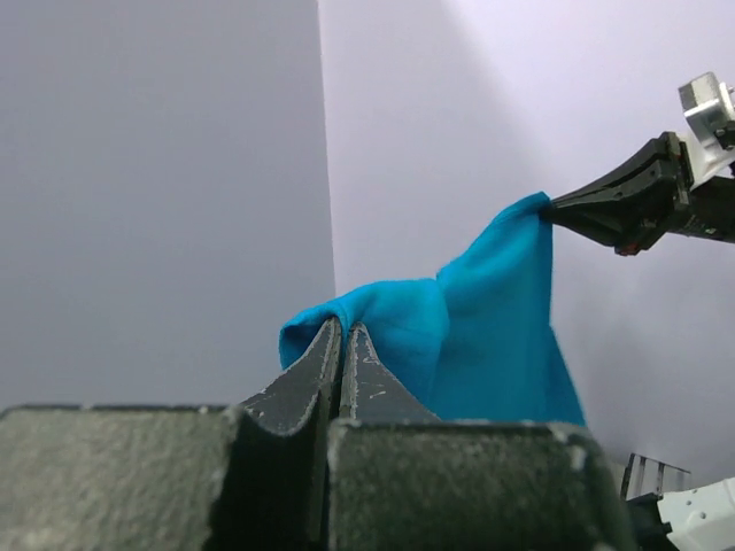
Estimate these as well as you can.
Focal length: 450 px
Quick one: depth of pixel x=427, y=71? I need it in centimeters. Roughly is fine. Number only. 85
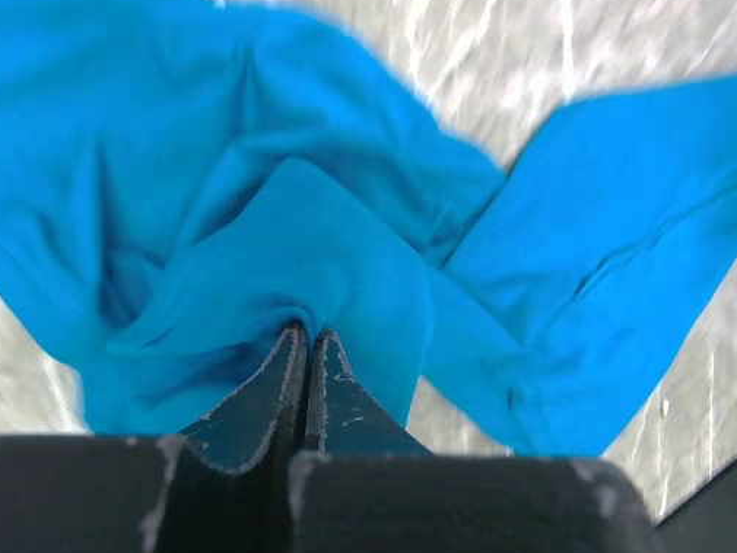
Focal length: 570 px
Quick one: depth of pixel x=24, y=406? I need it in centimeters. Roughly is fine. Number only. 25
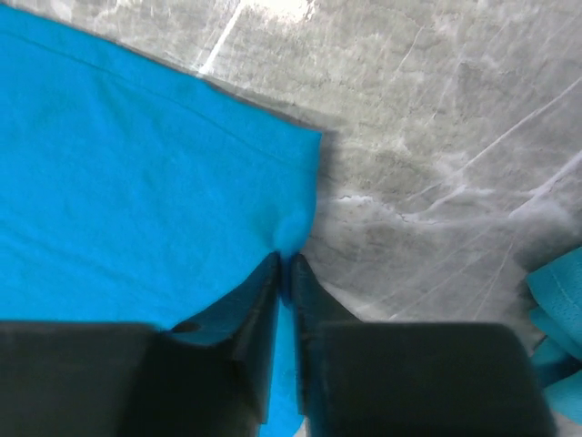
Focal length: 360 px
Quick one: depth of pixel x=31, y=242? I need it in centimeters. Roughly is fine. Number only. 19
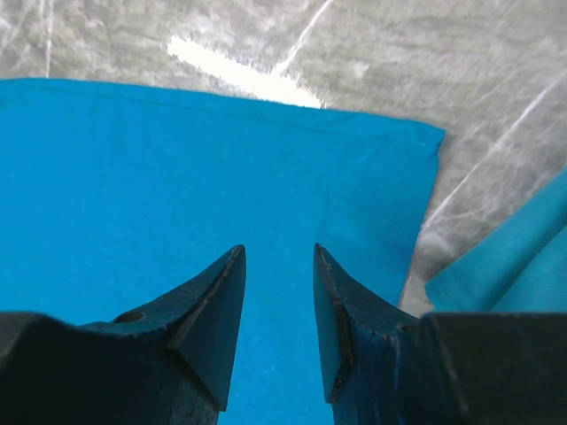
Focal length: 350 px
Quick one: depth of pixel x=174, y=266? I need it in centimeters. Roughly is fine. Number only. 24
